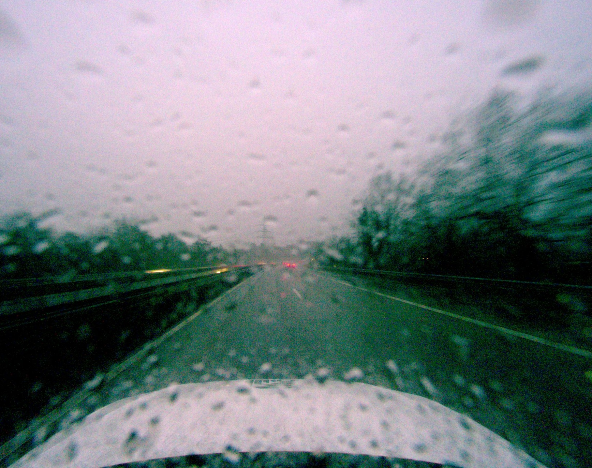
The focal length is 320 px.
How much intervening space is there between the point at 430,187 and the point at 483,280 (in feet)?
26.3

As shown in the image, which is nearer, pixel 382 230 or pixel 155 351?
pixel 155 351

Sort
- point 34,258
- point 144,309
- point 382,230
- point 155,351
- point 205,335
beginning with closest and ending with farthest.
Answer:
point 155,351 → point 205,335 → point 144,309 → point 34,258 → point 382,230

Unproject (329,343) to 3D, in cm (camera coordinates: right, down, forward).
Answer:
(60, 202, 585)

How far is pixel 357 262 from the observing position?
48356mm

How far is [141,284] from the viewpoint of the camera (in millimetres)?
8733

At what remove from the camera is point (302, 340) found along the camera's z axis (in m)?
6.15

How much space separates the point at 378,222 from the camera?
41292 mm

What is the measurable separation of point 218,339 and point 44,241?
2969 cm

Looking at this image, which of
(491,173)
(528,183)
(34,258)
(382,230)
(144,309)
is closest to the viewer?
(144,309)

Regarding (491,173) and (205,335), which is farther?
(491,173)

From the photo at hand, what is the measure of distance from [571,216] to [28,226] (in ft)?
122

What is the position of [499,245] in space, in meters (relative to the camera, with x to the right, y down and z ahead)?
(12.51, 0.79, 21.12)

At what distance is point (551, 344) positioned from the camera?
6086 millimetres

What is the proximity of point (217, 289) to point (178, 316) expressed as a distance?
8910mm

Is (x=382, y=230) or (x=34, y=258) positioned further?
(x=382, y=230)

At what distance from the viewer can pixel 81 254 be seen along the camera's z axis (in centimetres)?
3354

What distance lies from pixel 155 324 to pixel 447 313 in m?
7.87

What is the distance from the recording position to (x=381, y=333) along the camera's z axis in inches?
262

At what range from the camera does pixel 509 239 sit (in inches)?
802

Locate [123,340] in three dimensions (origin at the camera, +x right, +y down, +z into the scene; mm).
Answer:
(-3392, 2054, 5729)

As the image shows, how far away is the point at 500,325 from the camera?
7.74 meters

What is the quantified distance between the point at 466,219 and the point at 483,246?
26.7 ft
